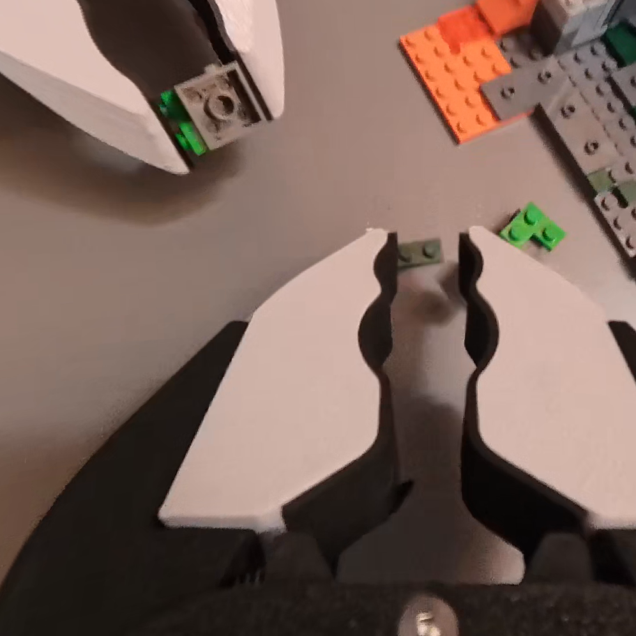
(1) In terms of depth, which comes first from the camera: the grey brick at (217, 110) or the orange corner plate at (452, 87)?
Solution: the grey brick
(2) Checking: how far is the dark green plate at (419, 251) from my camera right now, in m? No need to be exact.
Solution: 0.16 metres
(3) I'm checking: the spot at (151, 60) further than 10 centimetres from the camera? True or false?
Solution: true
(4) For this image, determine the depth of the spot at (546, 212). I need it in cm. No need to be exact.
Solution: 17 centimetres
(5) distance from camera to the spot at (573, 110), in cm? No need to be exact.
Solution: 16 centimetres
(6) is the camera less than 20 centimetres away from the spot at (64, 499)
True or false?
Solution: true
